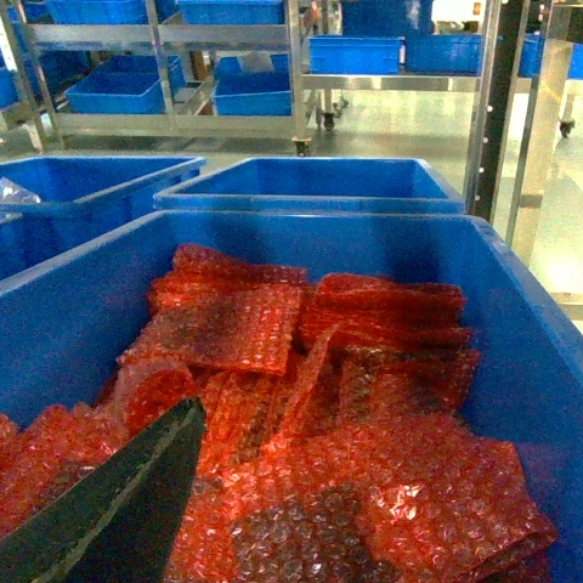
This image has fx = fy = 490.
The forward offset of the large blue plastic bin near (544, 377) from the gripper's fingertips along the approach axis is 125 mm.
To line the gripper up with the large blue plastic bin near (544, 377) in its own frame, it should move 90 mm to the right and 91 mm down.
